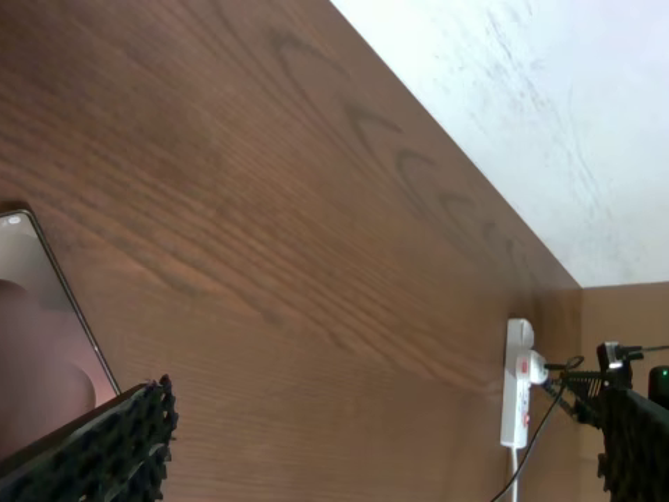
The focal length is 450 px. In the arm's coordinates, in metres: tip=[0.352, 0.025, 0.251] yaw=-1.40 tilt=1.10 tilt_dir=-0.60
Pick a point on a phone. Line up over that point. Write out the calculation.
Phone: at (29, 377)
Going straight down, the gripper lands at: (11, 377)
Gap right in the image: about 0.007 m
Gap up in the image: about 0.000 m
Image right, in the arm's axes = (cos(yaw), sin(yaw)) = (cos(-1.40), sin(-1.40)) = (0.170, -0.985)
Image up, in the arm's axes = (-sin(yaw), cos(yaw)) = (0.985, 0.170)
Move = gap right * image right + gap up * image up = 0.007 * (0.170, -0.985) + 0.000 * (0.985, 0.170) = (0.001, -0.007) m
Target = tip + move = (0.352, 0.025) + (0.001, -0.007) = (0.353, 0.018) m
Distance to move = sqrt(0.001^2 + (-0.007)^2) = 0.007 m
Lined up to begin with (within 0.02 m)? 0.007 < 0.02, so yes
